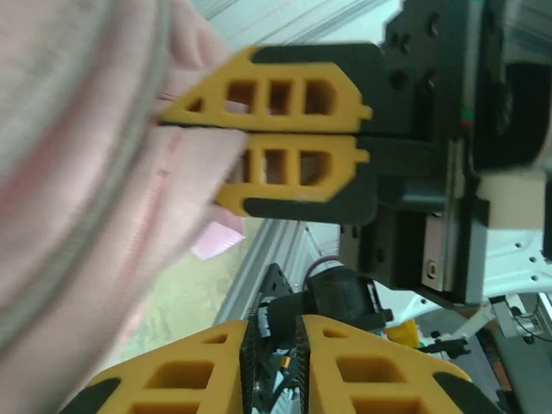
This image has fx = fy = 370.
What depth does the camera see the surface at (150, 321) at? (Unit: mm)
308 mm
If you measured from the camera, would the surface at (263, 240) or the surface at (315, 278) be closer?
the surface at (315, 278)
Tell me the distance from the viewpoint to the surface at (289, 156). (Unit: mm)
94 mm
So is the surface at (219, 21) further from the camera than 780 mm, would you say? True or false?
false
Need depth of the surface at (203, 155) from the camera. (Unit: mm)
94 mm
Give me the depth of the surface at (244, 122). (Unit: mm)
95 mm
